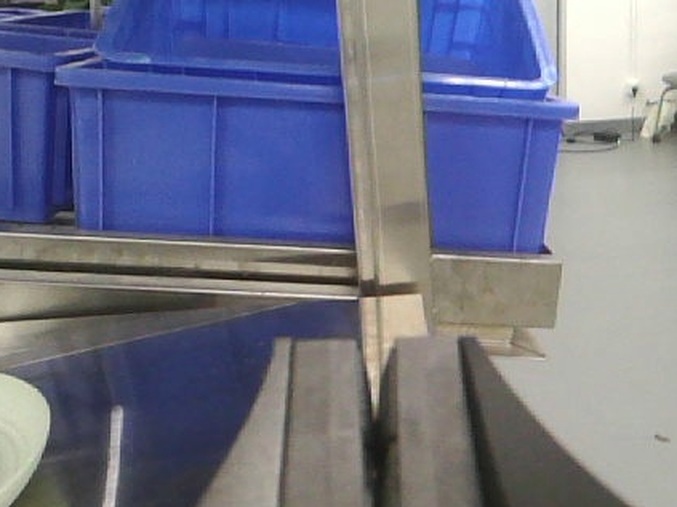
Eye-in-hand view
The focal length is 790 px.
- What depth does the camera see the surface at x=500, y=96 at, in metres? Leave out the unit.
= 0.699
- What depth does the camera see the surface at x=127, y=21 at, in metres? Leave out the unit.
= 0.749
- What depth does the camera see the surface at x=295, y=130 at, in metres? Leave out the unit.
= 0.718
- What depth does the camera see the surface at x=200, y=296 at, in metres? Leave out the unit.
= 0.718
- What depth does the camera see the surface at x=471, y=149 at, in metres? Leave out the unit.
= 0.712
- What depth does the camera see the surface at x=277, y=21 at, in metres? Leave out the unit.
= 0.952
